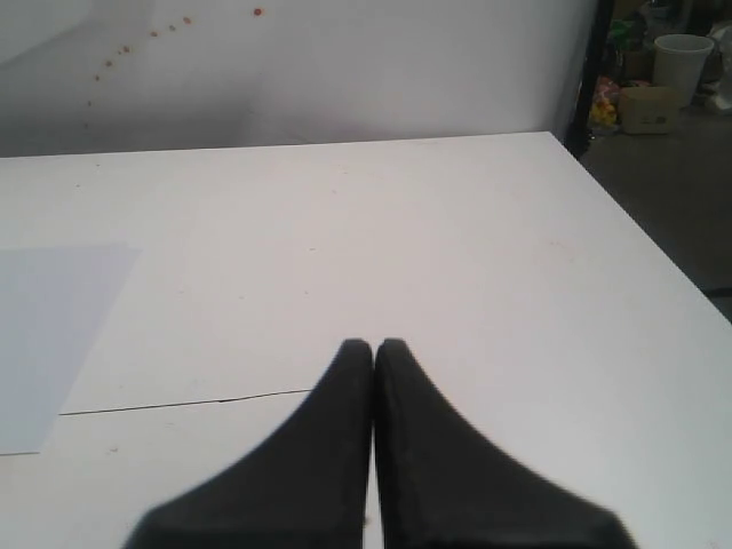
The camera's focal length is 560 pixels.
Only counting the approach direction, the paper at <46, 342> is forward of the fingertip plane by 25.0 cm.
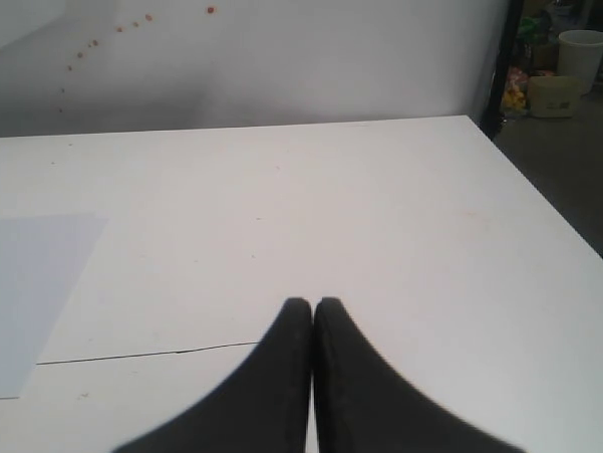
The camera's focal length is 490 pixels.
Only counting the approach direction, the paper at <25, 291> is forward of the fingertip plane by 26.0 cm.
